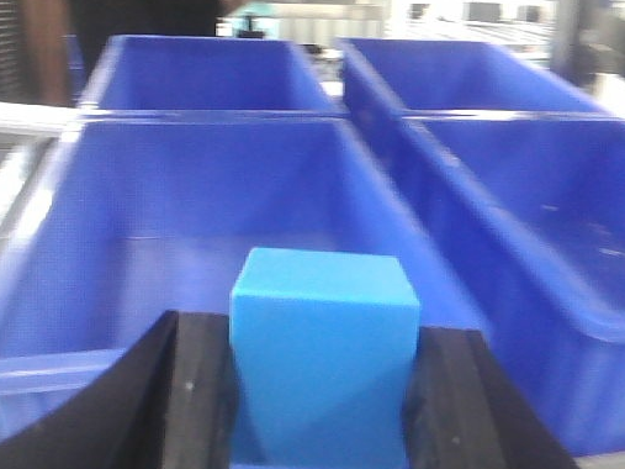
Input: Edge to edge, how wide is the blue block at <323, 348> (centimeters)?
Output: Approximately 3.3 centimeters
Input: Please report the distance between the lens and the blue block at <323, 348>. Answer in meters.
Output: Approximately 0.112 meters
